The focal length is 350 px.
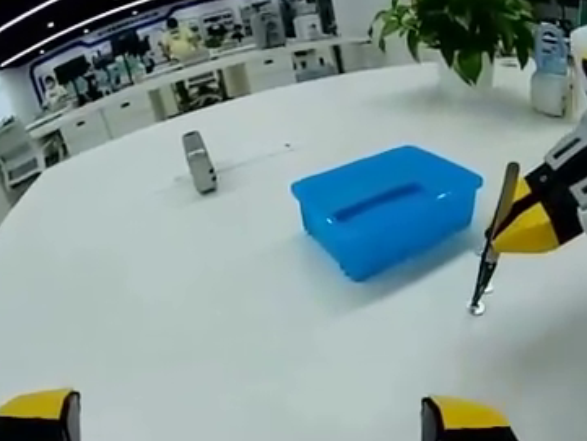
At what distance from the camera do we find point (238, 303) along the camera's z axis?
29.6 centimetres

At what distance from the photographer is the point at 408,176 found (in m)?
0.41

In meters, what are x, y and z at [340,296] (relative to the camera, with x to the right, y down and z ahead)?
(0.041, 0.064, 0.284)

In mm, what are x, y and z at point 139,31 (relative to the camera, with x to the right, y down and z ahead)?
(-2401, -3091, 4518)

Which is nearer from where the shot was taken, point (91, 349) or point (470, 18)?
point (91, 349)

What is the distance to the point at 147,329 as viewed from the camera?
280 millimetres

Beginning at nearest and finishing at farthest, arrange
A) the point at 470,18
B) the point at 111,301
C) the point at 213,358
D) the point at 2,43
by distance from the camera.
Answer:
the point at 213,358 → the point at 111,301 → the point at 470,18 → the point at 2,43

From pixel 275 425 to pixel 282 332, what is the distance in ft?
0.27

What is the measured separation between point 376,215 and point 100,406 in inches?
12.90

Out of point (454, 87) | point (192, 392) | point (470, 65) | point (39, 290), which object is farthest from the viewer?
point (454, 87)

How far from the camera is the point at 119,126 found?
96.59 inches

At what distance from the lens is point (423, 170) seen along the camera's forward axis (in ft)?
1.27

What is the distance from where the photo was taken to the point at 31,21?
365.5 cm

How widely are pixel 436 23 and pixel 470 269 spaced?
1.874ft

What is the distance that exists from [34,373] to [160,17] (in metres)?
5.79

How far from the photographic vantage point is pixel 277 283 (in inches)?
12.22

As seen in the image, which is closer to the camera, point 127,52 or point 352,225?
point 352,225

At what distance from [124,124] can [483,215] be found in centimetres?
275.1

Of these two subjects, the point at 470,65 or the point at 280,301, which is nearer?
the point at 280,301

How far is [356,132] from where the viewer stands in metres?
0.61

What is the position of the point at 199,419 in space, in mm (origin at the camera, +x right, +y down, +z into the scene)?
(-62, 137, 202)

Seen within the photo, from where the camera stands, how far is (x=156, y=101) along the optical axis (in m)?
2.66

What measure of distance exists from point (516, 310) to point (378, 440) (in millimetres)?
155
